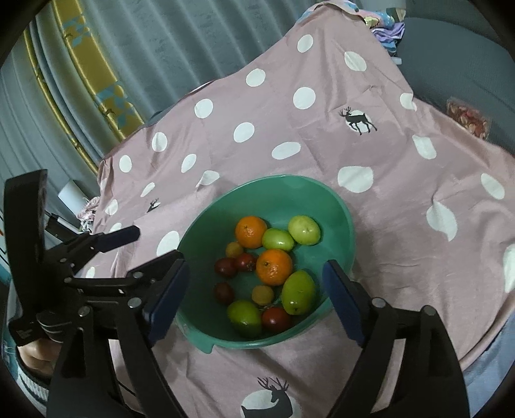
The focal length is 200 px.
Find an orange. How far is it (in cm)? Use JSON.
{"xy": [274, 266], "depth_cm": 20.8}
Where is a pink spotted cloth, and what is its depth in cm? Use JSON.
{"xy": [324, 106], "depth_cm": 43.5}
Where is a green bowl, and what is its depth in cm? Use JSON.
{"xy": [276, 198], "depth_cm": 26.6}
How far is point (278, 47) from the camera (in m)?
0.469
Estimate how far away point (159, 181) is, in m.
0.627
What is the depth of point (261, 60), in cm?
50.3
